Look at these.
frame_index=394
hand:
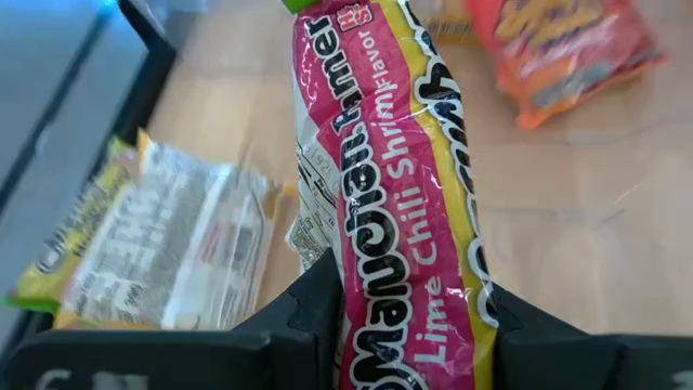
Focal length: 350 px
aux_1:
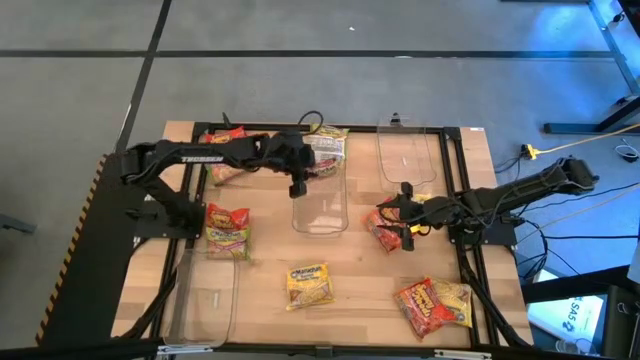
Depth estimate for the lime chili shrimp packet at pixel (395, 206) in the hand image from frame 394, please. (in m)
0.068 m.
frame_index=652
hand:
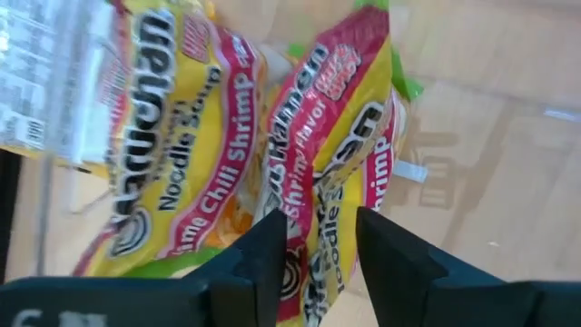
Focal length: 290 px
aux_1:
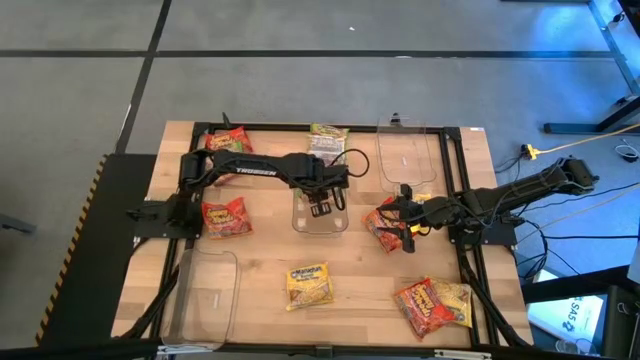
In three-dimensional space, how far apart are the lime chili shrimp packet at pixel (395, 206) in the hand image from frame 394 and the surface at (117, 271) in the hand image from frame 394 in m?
0.206 m.
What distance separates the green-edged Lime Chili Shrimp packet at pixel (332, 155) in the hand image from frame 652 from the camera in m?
0.091 m.
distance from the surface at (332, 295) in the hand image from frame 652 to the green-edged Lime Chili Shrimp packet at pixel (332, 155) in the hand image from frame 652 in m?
0.055 m.
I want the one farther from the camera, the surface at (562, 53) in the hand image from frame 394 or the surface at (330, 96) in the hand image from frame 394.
The surface at (562, 53) in the hand image from frame 394.
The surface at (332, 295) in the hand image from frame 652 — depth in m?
0.110 m.
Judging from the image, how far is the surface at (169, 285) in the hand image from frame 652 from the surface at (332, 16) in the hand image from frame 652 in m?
0.189 m.
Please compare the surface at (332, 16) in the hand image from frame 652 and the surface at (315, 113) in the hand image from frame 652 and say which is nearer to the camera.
The surface at (315, 113) in the hand image from frame 652.
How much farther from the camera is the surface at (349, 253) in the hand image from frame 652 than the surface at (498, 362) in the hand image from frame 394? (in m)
0.065 m.
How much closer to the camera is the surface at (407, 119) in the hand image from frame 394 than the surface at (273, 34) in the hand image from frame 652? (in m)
0.121 m.
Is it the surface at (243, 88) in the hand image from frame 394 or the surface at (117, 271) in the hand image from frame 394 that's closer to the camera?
The surface at (117, 271) in the hand image from frame 394.
